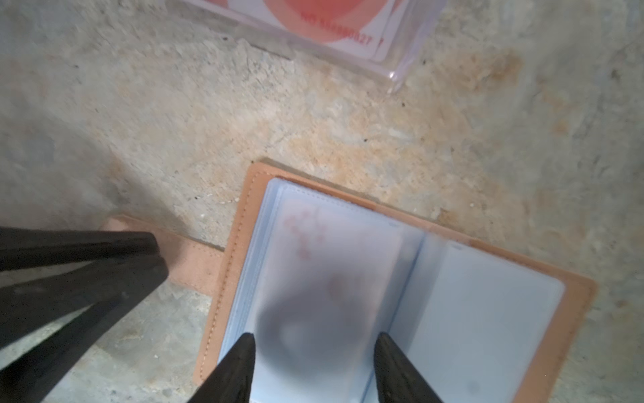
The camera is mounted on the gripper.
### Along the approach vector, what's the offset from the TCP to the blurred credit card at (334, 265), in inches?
About 0.9 in, forward only.

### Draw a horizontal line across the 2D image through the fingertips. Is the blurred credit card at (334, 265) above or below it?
In the 2D image, the blurred credit card at (334, 265) is above the fingertips.

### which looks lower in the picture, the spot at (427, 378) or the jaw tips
In the picture, the spot at (427, 378) appears lower than the jaw tips.

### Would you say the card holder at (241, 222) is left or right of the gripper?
Going by the photo, left.

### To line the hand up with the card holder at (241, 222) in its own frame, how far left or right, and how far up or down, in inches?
You'd move 1.3 in to the left and 1.4 in up.

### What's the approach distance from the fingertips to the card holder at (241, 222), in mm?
Something like 31 mm.

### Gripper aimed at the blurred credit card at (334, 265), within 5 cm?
Yes.

